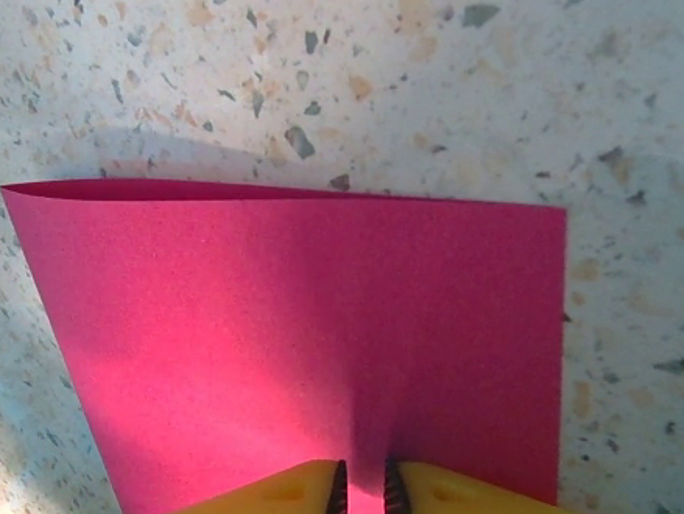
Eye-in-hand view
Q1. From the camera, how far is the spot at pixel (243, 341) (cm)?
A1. The depth is 9.6 cm.

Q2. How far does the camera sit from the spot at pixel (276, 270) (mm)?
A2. It's about 87 mm away.

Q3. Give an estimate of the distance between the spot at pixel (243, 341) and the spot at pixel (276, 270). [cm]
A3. Estimated: 1.6 cm.

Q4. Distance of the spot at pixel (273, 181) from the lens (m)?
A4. I'd say 0.085 m.

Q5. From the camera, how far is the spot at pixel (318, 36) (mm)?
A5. Maybe 72 mm.

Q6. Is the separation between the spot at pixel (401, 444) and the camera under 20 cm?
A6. Yes.

